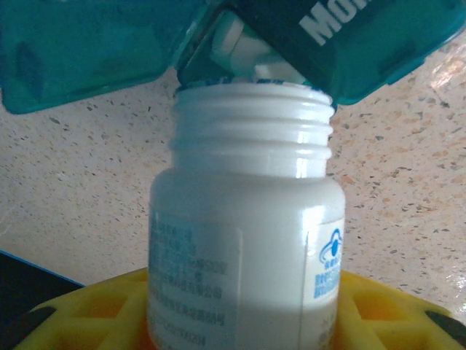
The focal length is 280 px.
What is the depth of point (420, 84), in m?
0.082
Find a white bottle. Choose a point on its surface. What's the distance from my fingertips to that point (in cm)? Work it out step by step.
Where the fingertips would meet: pixel (236, 278), depth ≈ 9.3 cm
White bottle: pixel (248, 211), depth ≈ 4.8 cm
Ahead = object depth - fingertip depth = 4.8 - 9.3 = -4.5 cm
Right of the fingertips ≈ 0.1 cm
Down from the fingertips ≈ -2.8 cm
Distance = sqrt(ahead^2 + right^2 + down^2) = sqrt((-4.5)^2 + 0.1^2 + (-2.8)^2) = 5.3 cm
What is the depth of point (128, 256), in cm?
27.9
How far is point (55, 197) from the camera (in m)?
0.222
